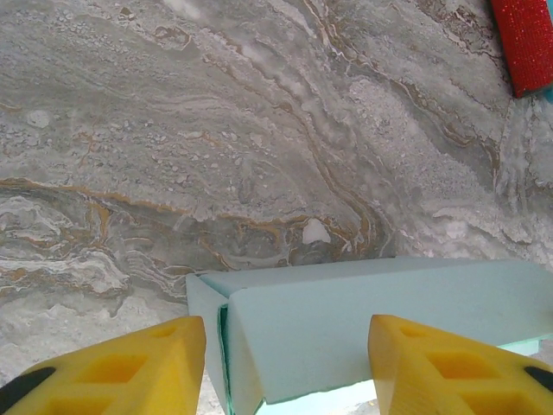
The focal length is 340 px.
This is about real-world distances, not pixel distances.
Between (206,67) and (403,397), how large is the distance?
217mm

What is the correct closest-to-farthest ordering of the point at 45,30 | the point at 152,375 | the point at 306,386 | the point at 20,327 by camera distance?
1. the point at 152,375
2. the point at 306,386
3. the point at 20,327
4. the point at 45,30

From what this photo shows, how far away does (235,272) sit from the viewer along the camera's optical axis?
209 mm

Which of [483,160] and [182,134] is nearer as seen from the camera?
[182,134]

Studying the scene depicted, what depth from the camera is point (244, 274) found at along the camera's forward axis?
0.200 metres

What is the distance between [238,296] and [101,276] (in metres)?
0.110

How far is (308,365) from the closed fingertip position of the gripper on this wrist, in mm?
12

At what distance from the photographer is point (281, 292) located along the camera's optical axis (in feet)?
0.409

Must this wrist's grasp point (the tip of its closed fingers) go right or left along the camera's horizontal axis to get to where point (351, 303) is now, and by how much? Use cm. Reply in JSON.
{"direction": "right", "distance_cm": 2.5}

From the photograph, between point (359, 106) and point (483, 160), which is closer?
point (359, 106)

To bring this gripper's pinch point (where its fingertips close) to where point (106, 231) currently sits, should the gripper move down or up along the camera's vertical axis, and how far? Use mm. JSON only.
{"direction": "up", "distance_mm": 22}

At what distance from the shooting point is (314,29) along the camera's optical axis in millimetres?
259

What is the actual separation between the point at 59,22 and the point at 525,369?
0.260 m

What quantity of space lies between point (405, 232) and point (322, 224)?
0.241 feet

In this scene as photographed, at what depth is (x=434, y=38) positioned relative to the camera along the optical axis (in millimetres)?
304

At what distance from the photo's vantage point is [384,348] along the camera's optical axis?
7.9 cm

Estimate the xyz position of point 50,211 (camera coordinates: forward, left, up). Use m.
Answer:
(0.183, 0.125, -0.002)

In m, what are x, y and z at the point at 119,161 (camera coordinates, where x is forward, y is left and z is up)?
(0.199, 0.095, 0.028)

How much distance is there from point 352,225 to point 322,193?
0.033m

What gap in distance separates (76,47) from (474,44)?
0.338 m

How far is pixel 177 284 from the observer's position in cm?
20.2

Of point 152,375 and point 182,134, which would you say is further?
point 182,134

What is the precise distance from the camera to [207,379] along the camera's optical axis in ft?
0.659

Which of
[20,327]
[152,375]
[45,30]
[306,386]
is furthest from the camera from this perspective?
[45,30]

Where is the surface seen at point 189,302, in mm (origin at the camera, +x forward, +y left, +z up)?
(192, 52, -53)

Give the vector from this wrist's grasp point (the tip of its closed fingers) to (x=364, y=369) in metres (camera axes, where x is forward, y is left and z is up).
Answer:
(0.005, -0.023, -0.012)

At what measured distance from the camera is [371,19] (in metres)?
0.280
